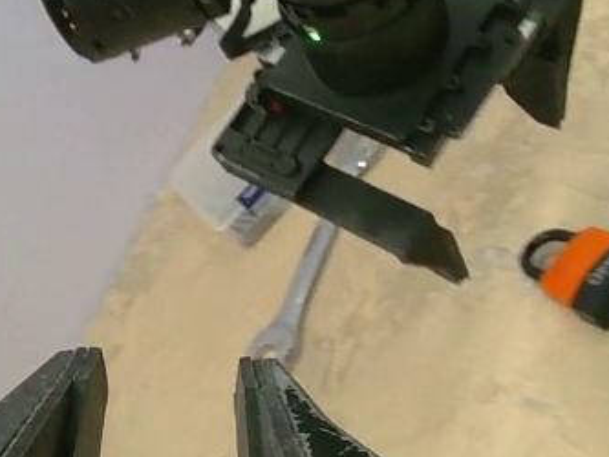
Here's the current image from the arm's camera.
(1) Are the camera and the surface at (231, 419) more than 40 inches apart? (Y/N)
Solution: N
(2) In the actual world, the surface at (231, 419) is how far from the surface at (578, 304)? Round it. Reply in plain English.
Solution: Going straight from the surface at (231, 419) to the surface at (578, 304) covers 10 inches.
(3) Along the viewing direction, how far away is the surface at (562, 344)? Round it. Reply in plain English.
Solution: The surface at (562, 344) is at a depth of 16 inches.
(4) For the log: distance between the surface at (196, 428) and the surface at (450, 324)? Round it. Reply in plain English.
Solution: As the crow flies, the surface at (196, 428) to the surface at (450, 324) is 8 inches.
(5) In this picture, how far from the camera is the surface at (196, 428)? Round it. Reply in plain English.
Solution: By my estimate, the surface at (196, 428) is 21 inches from the camera.
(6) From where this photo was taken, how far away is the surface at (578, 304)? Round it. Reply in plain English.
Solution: The z-distance from the camera to the surface at (578, 304) is 15 inches.
